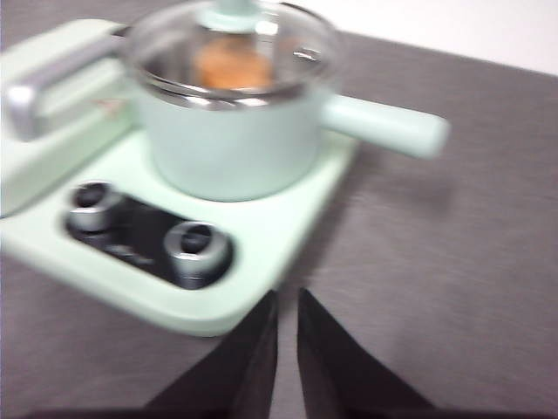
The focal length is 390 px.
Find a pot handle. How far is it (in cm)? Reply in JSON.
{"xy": [413, 133], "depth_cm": 26.6}
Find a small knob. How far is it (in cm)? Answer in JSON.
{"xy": [96, 201], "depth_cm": 26.5}
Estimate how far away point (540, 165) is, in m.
0.433
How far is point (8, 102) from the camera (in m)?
0.273
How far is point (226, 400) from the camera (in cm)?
6.9
